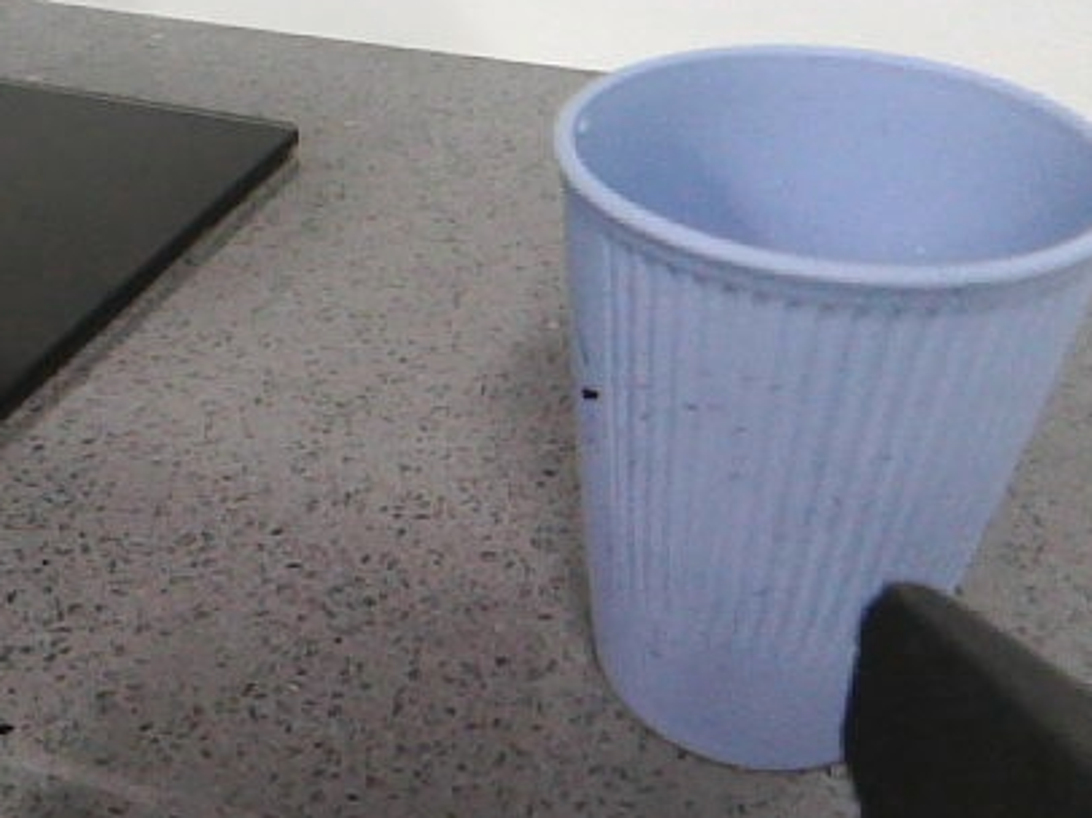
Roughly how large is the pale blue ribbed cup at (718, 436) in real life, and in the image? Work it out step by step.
Actual span ≈ 12.2 cm
Edges: (606, 672), (900, 58)
Span in the image = sqrt((900 - 606)^2 + (672 - 58)^2) = 681 px
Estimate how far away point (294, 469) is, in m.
0.308
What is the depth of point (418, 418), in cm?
32.5
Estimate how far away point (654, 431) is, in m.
0.201
